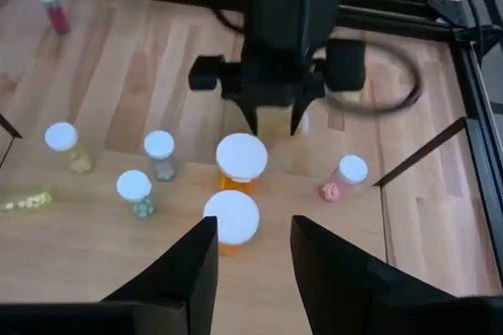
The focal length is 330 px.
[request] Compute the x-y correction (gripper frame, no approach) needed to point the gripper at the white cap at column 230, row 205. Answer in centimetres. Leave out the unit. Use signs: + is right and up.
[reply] -0.9, -5.9
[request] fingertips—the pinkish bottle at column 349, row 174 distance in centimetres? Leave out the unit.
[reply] 20.9
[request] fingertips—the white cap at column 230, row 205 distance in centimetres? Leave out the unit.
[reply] 15.7
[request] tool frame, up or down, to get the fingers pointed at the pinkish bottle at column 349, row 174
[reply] down
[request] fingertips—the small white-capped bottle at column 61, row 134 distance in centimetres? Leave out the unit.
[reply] 24.4
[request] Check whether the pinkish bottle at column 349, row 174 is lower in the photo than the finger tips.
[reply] no
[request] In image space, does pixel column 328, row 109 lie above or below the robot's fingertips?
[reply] above
